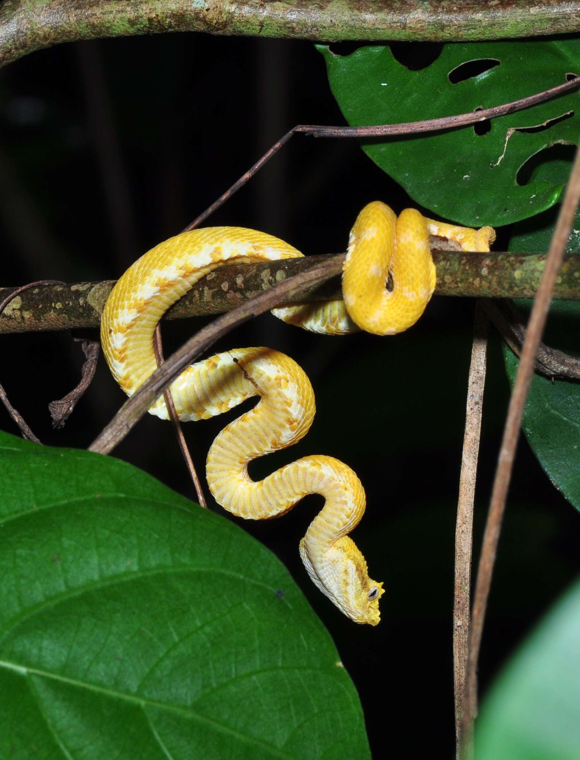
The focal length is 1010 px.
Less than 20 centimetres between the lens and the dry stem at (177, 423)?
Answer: no
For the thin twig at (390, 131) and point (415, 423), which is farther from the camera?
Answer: point (415, 423)
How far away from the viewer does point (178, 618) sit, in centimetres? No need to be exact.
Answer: 25 centimetres
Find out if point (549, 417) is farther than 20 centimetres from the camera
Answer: yes
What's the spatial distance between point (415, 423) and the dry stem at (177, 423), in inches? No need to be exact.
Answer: 8 inches
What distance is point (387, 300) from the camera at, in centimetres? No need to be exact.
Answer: 30 centimetres
